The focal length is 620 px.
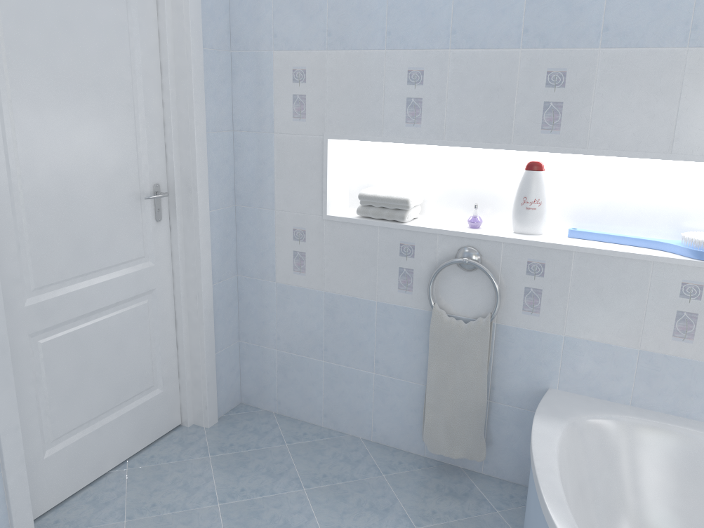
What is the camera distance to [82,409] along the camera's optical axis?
2361 mm

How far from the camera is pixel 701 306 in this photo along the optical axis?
2057 mm

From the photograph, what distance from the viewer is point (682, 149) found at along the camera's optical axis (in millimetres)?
1978

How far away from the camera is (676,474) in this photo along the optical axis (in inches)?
82.3

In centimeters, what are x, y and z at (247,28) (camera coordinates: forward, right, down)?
(260, -44, -98)

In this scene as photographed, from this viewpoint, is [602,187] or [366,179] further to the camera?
[366,179]

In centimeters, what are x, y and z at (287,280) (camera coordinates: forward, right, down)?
(280, -29, 8)

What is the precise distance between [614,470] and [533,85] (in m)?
1.36

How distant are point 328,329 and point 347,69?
3.62 feet

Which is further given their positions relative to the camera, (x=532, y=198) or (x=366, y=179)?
(x=366, y=179)

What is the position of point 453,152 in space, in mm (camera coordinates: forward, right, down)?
(2516, 408, -451)

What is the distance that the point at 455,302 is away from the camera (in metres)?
2.45

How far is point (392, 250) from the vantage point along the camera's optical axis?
8.29 ft

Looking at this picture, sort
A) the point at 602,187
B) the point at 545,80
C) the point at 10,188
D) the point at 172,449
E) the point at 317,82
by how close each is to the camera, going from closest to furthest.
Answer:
the point at 10,188, the point at 545,80, the point at 602,187, the point at 317,82, the point at 172,449

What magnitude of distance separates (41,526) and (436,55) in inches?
86.7

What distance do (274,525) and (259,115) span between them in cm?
164

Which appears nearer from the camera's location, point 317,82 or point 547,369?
point 547,369

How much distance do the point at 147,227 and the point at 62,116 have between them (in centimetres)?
58

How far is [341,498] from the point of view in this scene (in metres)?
2.40

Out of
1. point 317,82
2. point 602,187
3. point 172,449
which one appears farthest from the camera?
point 172,449

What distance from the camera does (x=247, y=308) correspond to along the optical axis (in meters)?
2.95

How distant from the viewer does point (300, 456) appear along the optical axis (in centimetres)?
266

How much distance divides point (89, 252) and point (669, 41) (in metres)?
2.08
